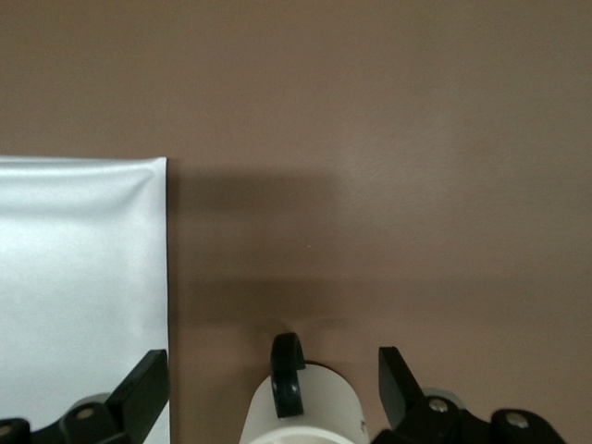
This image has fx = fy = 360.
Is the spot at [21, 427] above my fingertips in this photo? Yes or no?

no

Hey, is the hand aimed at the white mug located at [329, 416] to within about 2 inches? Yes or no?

no

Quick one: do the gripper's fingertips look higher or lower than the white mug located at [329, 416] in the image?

higher

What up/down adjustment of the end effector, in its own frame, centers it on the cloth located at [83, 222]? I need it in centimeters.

up 4.6 centimeters

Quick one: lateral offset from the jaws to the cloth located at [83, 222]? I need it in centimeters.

left 16.3 centimeters

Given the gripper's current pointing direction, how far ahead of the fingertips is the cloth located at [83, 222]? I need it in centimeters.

13.3 centimeters

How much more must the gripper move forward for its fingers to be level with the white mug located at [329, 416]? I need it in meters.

0.048 meters

